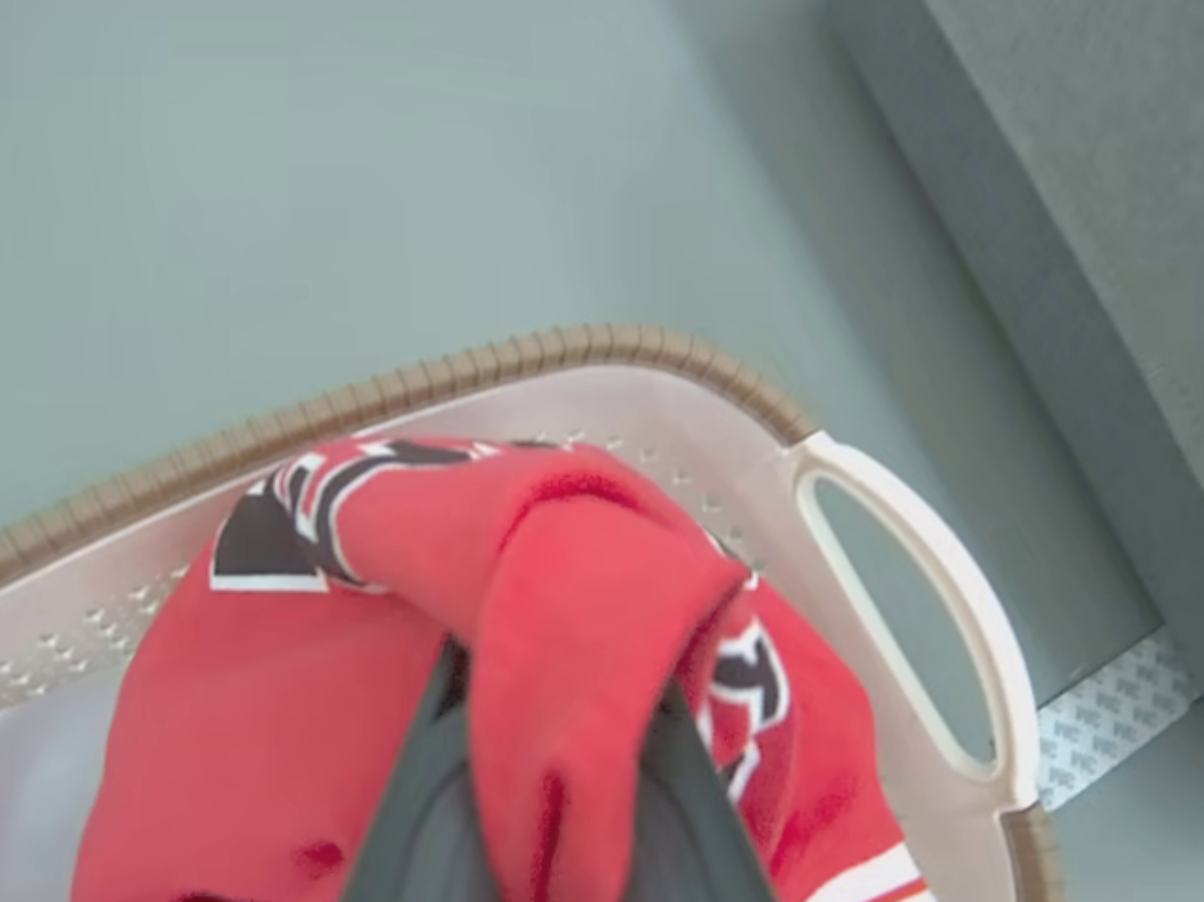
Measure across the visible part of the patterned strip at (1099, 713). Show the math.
Actual size ≈ 4.5 cm
Edge pixels: (1078, 681), (1129, 758)
Size in pixels = √((1129 - 1078)² + (758 - 681)²) = 92 px
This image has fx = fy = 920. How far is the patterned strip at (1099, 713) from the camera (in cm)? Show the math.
Depth = focal length × actual size / size in pixels = 920 × 4.5 / 92 = 45.0 cm
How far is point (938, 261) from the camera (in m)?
0.512
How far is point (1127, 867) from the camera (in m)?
0.433
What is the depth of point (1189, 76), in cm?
29.9
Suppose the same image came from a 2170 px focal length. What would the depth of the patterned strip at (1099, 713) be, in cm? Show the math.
Depth = focal length × actual size / size in pixels = 2170 × 4.5 / 92 = 106.1 cm
